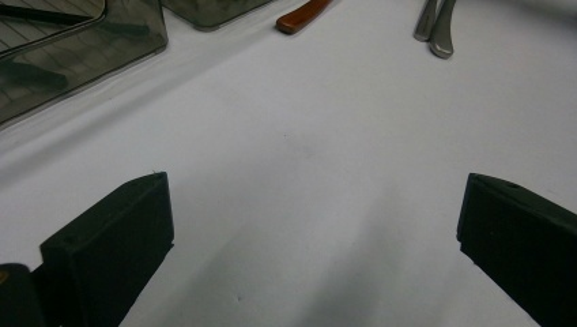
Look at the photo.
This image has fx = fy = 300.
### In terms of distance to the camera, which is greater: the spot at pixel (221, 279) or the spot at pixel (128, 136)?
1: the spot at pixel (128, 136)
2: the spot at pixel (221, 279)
1

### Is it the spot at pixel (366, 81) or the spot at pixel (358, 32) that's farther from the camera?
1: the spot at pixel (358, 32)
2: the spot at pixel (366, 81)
1

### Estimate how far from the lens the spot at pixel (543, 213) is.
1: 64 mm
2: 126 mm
1

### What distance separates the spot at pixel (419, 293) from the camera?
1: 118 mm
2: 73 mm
1

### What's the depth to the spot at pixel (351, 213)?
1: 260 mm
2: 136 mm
2

